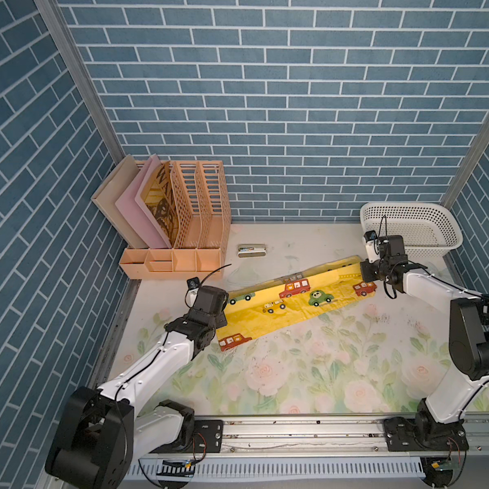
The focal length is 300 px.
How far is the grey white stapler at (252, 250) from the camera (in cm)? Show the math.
Edge pixels: (236, 250), (267, 250)
True size ≈ 11.3 cm
Size in pixels = 267 - 236 = 31 px
Distance from the camera = focal length × true size / size in pixels = 300 × 11.3 / 31 = 109.4 cm
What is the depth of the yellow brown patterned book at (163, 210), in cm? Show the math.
Edge pixels: (155, 175), (171, 244)
True size ≈ 23.7 cm
Size in pixels = √((171 - 155)² + (244 - 175)²) = 71 px
Distance from the camera = focal length × true size / size in pixels = 300 × 23.7 / 71 = 100.1 cm
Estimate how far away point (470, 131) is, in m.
0.969
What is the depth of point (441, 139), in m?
0.990
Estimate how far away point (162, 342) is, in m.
0.564
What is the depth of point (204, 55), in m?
0.799
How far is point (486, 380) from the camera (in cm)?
53.0
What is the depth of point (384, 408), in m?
0.797
